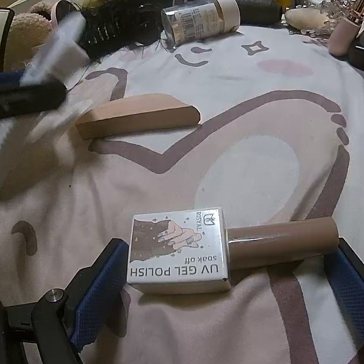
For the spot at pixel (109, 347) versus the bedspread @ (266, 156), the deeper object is the bedspread @ (266, 156).
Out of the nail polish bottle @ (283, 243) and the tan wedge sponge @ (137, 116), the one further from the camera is the tan wedge sponge.
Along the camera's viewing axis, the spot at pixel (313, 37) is 8.8 inches out.
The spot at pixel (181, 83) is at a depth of 7.7 inches.
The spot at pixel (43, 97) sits 4.7 inches from the camera.
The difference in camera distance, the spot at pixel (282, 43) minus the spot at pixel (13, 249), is 3.3 inches.
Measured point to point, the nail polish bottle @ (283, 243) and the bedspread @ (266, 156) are 2.2 inches apart.
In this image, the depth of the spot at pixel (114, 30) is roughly 10.7 inches.
